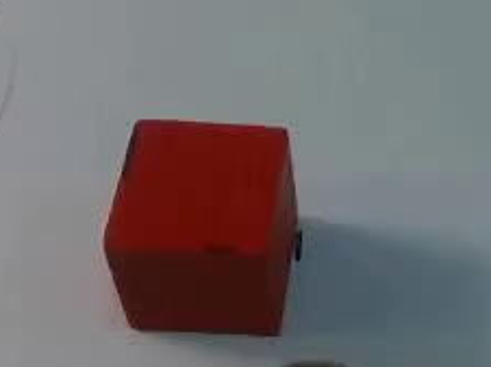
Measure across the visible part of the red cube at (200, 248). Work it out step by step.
Real size ≈ 6.7 cm
Opposite edges: (197, 331), (207, 123)
Size in the image = √((207 − 197)² + (331 − 123)²) = 208 px
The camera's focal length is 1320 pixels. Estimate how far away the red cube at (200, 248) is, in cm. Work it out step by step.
Depth = focal length × real size ÷ size in the image = 1320 × 6.7 ÷ 208 = 42.5 cm
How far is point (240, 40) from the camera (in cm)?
51.2
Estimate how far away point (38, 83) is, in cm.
49.8
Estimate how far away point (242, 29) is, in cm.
51.6
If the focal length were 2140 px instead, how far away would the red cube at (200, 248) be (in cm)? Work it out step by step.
Depth = focal length × real size ÷ size in the image = 2140 × 6.7 ÷ 208 = 68.9 cm
